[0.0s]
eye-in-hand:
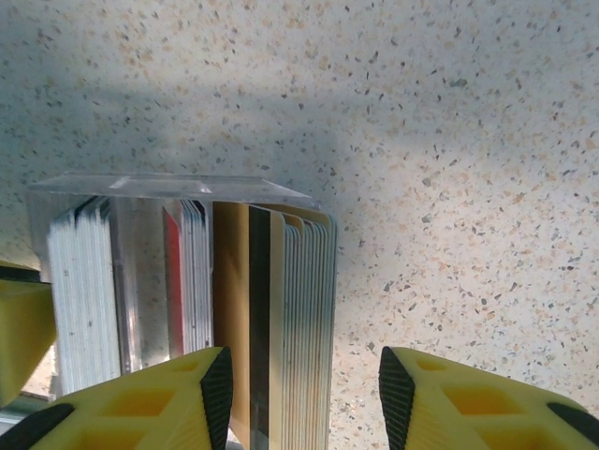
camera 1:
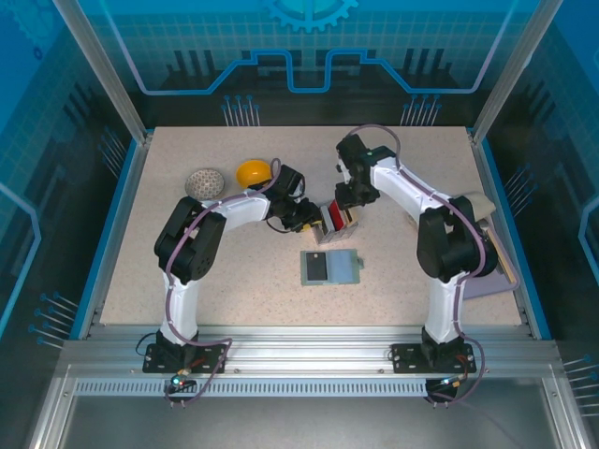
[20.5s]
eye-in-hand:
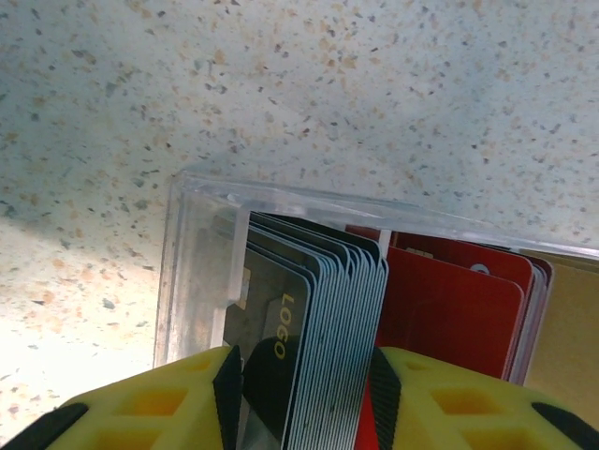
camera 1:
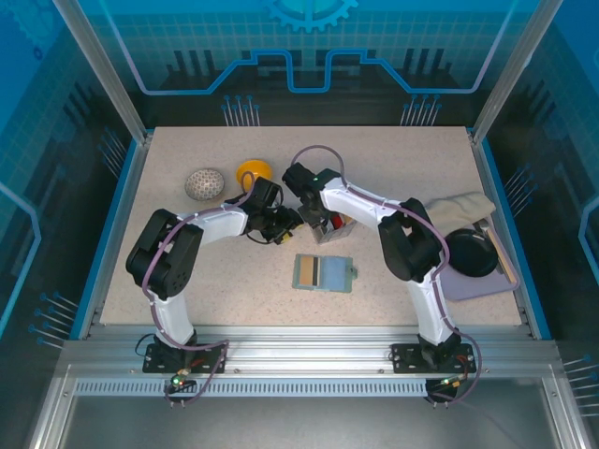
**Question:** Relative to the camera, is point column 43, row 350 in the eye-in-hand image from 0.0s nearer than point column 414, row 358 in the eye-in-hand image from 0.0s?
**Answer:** no

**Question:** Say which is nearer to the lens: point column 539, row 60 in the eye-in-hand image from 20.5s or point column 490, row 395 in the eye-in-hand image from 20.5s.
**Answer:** point column 490, row 395 in the eye-in-hand image from 20.5s

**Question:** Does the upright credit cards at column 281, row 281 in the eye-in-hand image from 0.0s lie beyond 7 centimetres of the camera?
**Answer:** yes

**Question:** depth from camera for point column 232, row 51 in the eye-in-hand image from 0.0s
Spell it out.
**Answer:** sixteen centimetres

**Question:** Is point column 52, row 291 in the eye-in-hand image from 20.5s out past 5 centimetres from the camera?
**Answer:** yes

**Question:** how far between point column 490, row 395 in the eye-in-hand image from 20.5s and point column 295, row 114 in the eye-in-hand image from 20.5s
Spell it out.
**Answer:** ten centimetres

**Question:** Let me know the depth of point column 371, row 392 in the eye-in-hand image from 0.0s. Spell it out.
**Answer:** nineteen centimetres

